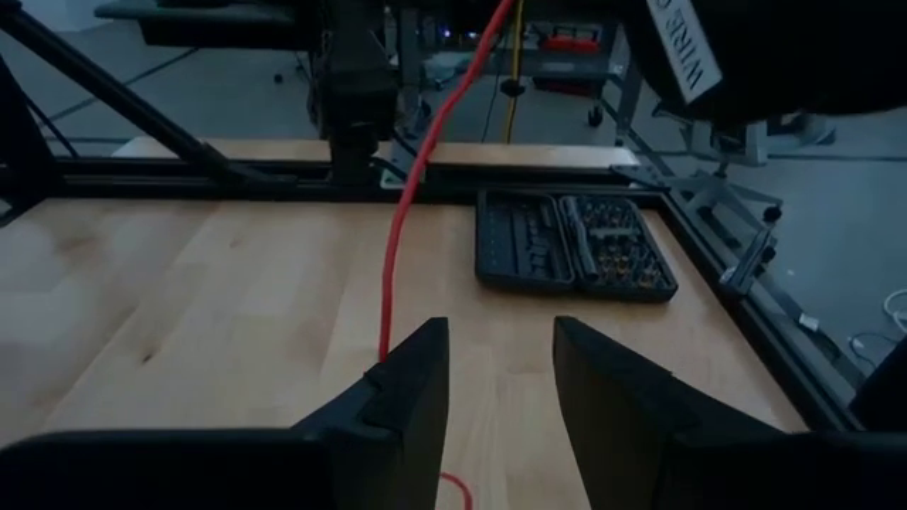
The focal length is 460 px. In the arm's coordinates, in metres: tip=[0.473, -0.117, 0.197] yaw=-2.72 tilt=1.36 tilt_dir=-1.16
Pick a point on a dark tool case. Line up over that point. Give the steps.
Dark tool case: pixel (576, 244)
Going straight down, the gripper lands: below the picture
Error right in the picture: about 0.114 m
Error up in the picture: about 0.302 m
Picture right, in the arm's axes = (cos(yaw), sin(yaw)) = (cos(-2.72), sin(-2.72)) = (-0.912, -0.409)
Picture up, in the arm's axes = (-sin(yaw), cos(yaw)) = (0.409, -0.912)
Move = error right * picture right + error up * picture up = 0.114 * (-0.912, -0.409) + 0.302 * (0.409, -0.912) = (0.020, -0.322) m
Target = tip + move = (0.473, -0.117) + (0.020, -0.322) = (0.493, -0.439) m
Length of the move = sqrt(0.020^2 + (-0.322)^2) = 0.323 m
Lined up before moving (within 0.02 m)? 0.323 >= 0.02, so no
